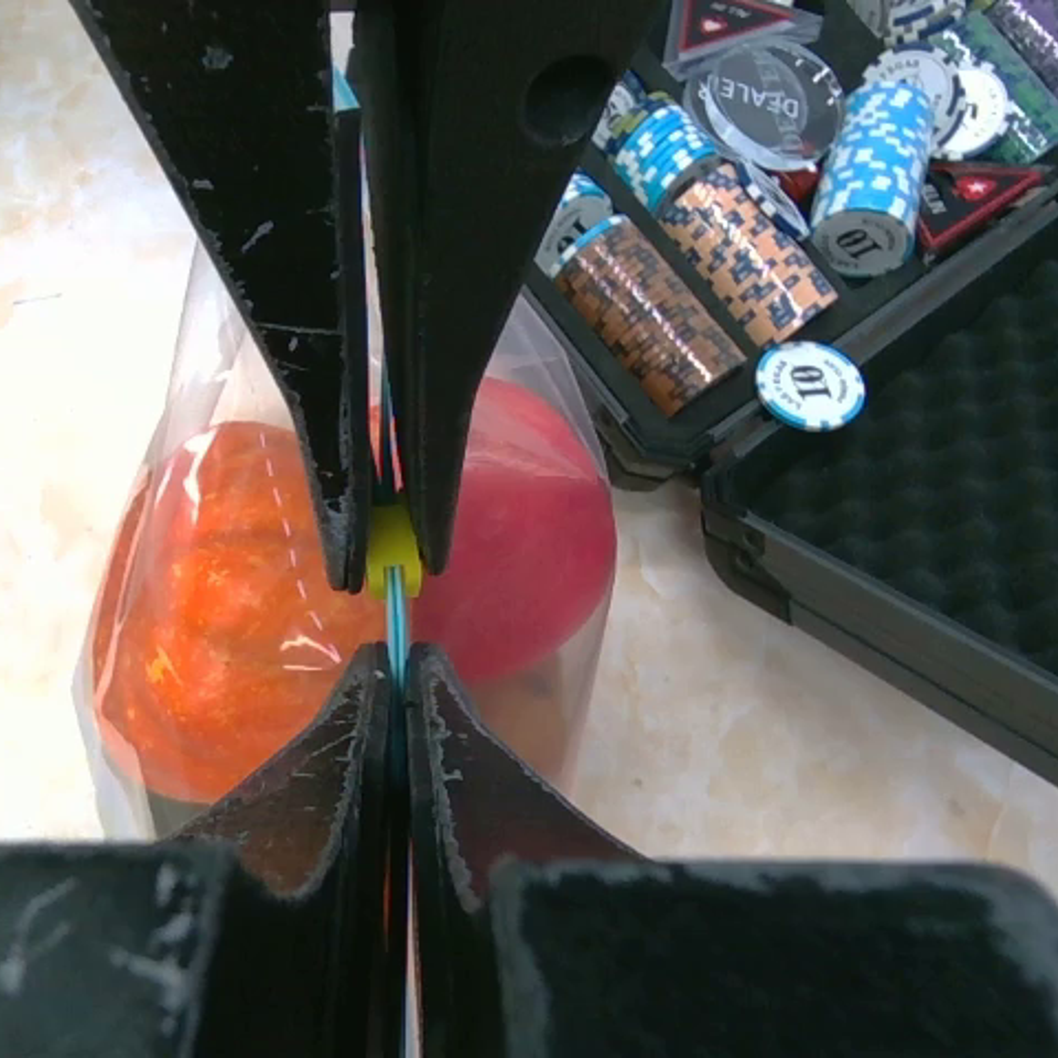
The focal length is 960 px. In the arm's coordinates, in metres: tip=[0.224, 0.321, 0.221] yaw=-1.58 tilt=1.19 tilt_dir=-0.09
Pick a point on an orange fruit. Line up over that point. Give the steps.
Orange fruit: pixel (210, 618)
Where the gripper would land: (300, 765)
Offset right in the image ≈ -0.030 m
Offset up in the image ≈ 0.012 m
Image right, in the arm's axes = (cos(yaw), sin(yaw)) = (cos(-1.58), sin(-1.58)) = (-0.009, -1.000)
Image up, in the arm's axes = (-sin(yaw), cos(yaw)) = (1.000, -0.009)
Move = offset right × image right + offset up × image up = -0.030 × (-0.009, -1.000) + 0.012 × (1.000, -0.009) = (0.012, 0.030) m
Target = tip + move = (0.224, 0.321) + (0.012, 0.030) = (0.236, 0.351) m
Length of the move = √(0.012² + 0.030²) = 0.032 m
Lined up already (within 0.02 m)? 0.032 ≥ 0.02, so no
